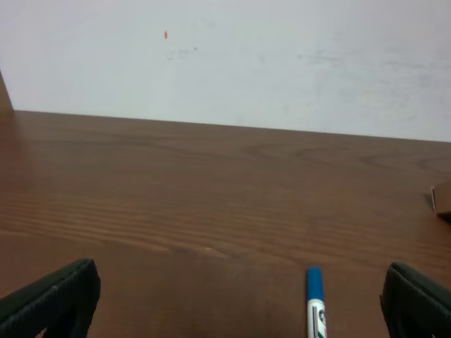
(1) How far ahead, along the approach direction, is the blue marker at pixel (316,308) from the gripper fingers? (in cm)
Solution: 10.9 cm
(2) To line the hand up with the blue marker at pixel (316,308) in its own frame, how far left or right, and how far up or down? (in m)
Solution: 0.067 m to the right, 0.148 m down
